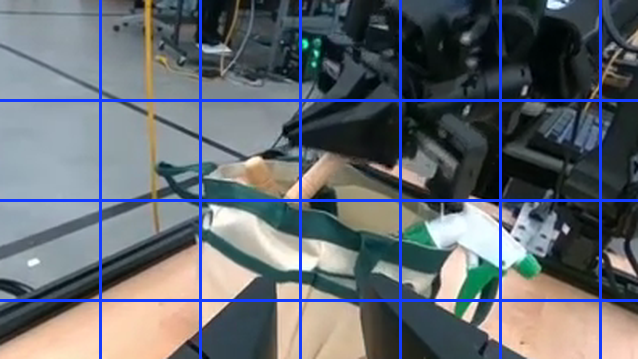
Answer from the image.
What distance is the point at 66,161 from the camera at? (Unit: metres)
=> Approximately 2.39m.
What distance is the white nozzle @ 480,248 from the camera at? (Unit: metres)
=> Approximately 0.37m.
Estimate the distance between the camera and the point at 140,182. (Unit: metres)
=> Approximately 2.38m.
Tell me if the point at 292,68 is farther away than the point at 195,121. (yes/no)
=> Yes.
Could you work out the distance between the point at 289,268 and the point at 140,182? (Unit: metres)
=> Approximately 2.21m.
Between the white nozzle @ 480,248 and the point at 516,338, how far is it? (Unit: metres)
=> Approximately 0.24m.
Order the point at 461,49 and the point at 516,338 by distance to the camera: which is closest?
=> The point at 461,49.
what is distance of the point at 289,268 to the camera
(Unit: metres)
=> Approximately 0.33m.
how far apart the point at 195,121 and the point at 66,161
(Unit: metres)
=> Approximately 1.04m.
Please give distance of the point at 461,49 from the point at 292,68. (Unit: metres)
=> Approximately 4.52m.
